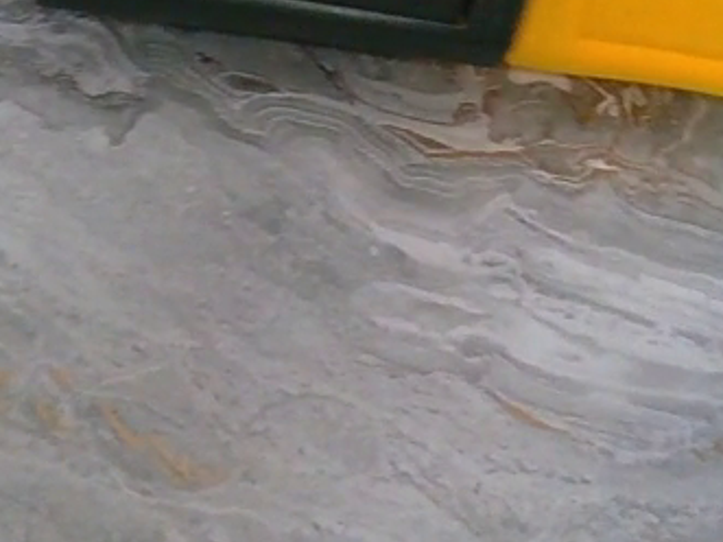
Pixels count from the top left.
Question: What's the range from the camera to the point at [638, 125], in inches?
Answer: 11.2in

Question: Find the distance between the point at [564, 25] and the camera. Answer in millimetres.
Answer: 230mm

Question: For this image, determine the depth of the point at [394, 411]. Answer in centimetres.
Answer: 21.9cm

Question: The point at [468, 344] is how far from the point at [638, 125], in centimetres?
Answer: 10.2cm

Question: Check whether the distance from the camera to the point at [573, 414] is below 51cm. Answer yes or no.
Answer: yes

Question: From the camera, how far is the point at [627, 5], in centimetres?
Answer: 23.3cm

